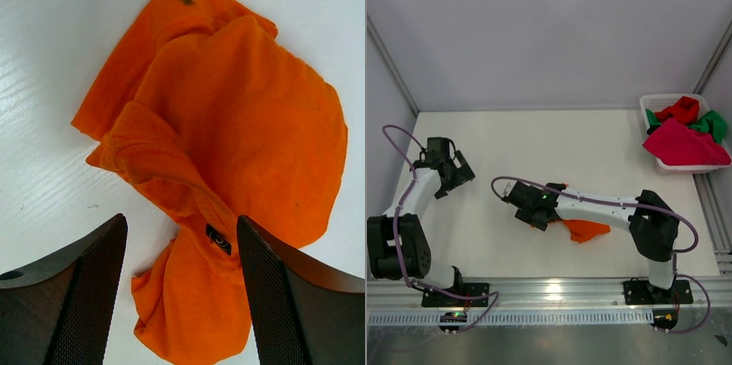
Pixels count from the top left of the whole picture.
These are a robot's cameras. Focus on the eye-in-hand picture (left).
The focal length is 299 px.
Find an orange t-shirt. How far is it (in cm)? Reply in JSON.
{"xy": [245, 137], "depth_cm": 16.1}
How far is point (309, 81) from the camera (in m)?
0.161
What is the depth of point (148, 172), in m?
0.135
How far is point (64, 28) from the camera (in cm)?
15.1
